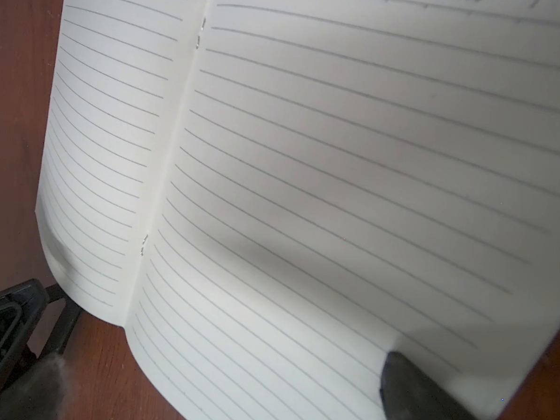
The spot at (97, 398) sits 195 millimeters from the camera.
The scene depth at the spot at (303, 278) is 115 millimeters.
From the look of it, the spot at (440, 97) is 93 millimeters from the camera.
Between the spot at (534, 129) and the spot at (130, 235), the one that lies farther from the camera is the spot at (130, 235).
In this image, the depth of the spot at (173, 88) is roughly 136 millimeters.
